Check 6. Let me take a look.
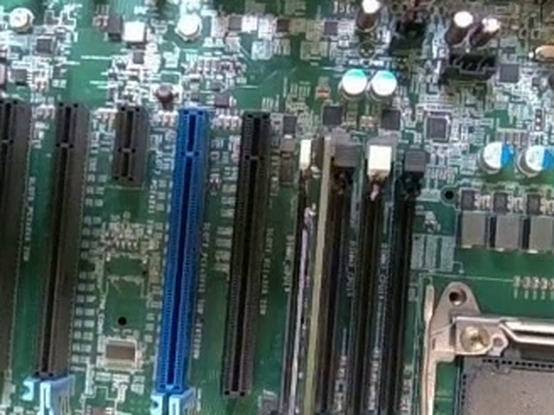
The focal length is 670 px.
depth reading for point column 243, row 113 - 21.1 centimeters
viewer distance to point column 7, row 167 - 21.1 centimeters
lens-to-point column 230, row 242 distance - 21.3 centimeters
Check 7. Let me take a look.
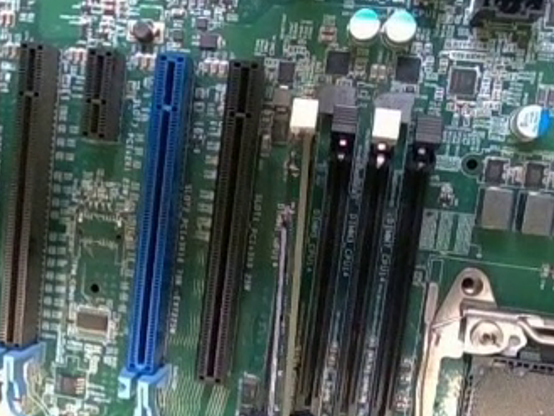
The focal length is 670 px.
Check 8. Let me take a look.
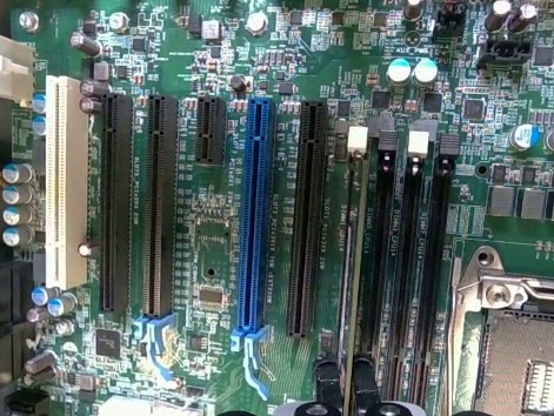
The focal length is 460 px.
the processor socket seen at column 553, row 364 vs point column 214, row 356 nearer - the processor socket seen at column 553, row 364
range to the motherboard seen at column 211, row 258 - 19.3 centimeters
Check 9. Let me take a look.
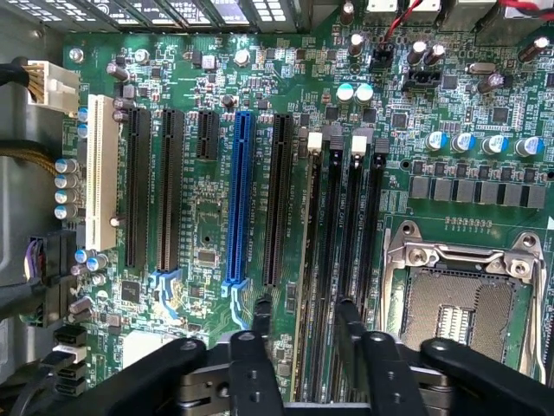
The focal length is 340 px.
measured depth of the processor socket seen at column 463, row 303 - 16.9 centimeters
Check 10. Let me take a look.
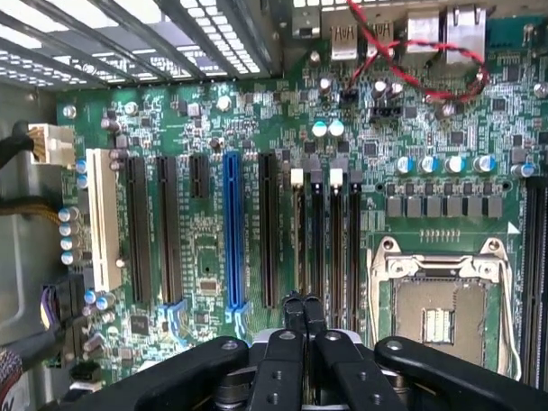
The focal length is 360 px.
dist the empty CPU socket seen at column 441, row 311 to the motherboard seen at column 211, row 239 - 13.9 centimeters
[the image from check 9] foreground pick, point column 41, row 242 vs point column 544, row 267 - point column 544, row 267
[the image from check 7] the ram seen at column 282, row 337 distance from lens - 18.7 centimeters
